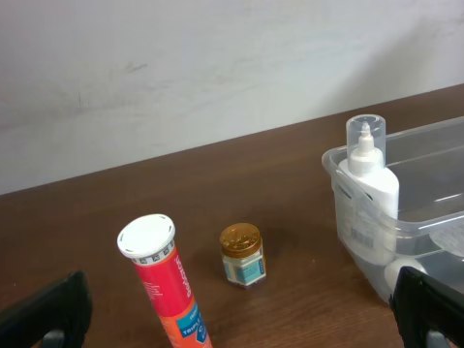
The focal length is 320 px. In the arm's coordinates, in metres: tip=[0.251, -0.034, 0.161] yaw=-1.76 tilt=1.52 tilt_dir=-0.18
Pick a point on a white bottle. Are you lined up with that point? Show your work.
White bottle: pixel (372, 237)
Where the gripper would land if it went straight down: below the image
Offset right in the image ~ 0.092 m
Offset up in the image ~ 0.141 m
Image right, in the arm's axes = (cos(yaw), sin(yaw)) = (cos(-1.76), sin(-1.76)) = (-0.188, -0.982)
Image up, in the arm's axes = (-sin(yaw), cos(yaw)) = (0.982, -0.188)
Move = offset right * image right + offset up * image up = 0.092 * (-0.188, -0.982) + 0.141 * (0.982, -0.188) = (0.121, -0.117) m
New position = tip + move = (0.251, -0.034) + (0.121, -0.117) = (0.372, -0.151) m
Distance to move = sqrt(0.121**2 + (-0.117)**2) = 0.168 m
Lined up (within 0.02 m)? 0.168 >= 0.02, so no
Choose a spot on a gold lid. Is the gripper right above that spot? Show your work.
Gold lid: pixel (240, 236)
Where the gripper would land if it went straight down: below the image
Offset right in the image ~ -0.022 m
Offset up in the image ~ 0.165 m
Image right, in the arm's axes = (cos(yaw), sin(yaw)) = (cos(-1.76), sin(-1.76)) = (-0.188, -0.982)
Image up, in the arm's axes = (-sin(yaw), cos(yaw)) = (0.982, -0.188)
Move = offset right * image right + offset up * image up = -0.022 * (-0.188, -0.982) + 0.165 * (0.982, -0.188) = (0.166, -0.009) m
New position = tip + move = (0.251, -0.034) + (0.166, -0.009) = (0.417, -0.043) m
Distance to move = sqrt(0.166**2 + (-0.009)**2) = 0.166 m
Lined up (within 0.02 m)? 0.166 >= 0.02, so no
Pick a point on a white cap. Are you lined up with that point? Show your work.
White cap: pixel (148, 233)
Where the gripper would land if it went straight down: below the image
Offset right in the image ~ -0.061 m
Offset up in the image ~ 0.076 m
Image right, in the arm's axes = (cos(yaw), sin(yaw)) = (cos(-1.76), sin(-1.76)) = (-0.188, -0.982)
Image up, in the arm's axes = (-sin(yaw), cos(yaw)) = (0.982, -0.188)
Move = offset right * image right + offset up * image up = -0.061 * (-0.188, -0.982) + 0.076 * (0.982, -0.188) = (0.086, 0.046) m
New position = tip + move = (0.251, -0.034) + (0.086, 0.046) = (0.337, 0.012) m
Distance to move = sqrt(0.086**2 + 0.046**2) = 0.098 m
Lined up (within 0.02 m)? 0.098 >= 0.02, so no
